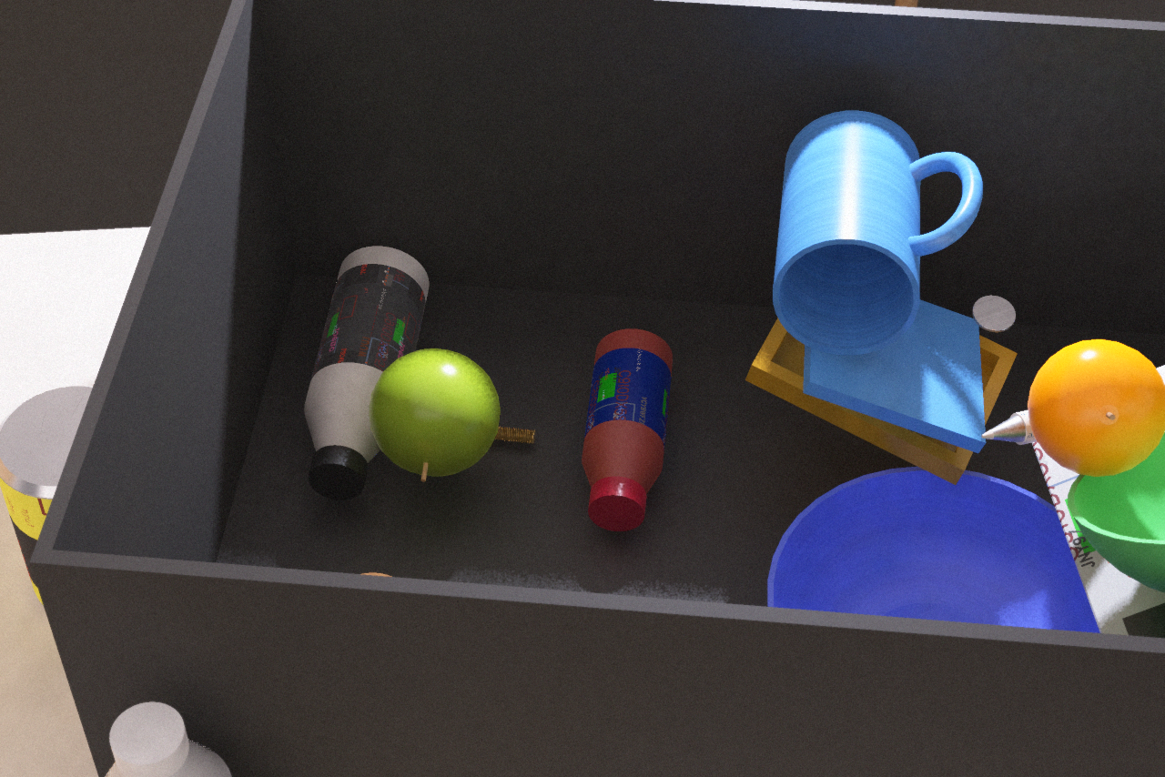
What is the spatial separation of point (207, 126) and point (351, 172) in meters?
0.174

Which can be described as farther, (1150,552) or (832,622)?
(1150,552)

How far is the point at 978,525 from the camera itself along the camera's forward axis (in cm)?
105.7

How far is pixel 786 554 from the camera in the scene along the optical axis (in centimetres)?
102.1

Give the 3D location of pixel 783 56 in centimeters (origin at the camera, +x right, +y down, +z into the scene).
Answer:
(10.6, -17.5, 107.2)

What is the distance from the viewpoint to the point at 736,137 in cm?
111.6

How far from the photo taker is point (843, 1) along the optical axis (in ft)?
9.728

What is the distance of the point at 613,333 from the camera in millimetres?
1136

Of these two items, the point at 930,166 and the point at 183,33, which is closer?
the point at 930,166

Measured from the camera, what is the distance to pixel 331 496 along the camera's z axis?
1.089 m

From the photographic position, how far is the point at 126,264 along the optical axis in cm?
123.7

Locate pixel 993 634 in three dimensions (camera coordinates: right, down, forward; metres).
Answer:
(0.158, 0.094, 0.778)

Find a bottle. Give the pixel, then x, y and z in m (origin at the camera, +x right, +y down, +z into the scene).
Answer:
(626, 426), at (0.024, 0.020, 1.084)

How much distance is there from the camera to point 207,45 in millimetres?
2893

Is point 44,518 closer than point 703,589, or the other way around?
point 44,518

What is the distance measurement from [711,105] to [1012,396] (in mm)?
243

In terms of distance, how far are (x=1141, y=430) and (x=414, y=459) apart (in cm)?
37.2

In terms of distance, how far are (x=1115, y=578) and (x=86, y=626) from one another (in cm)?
46.6
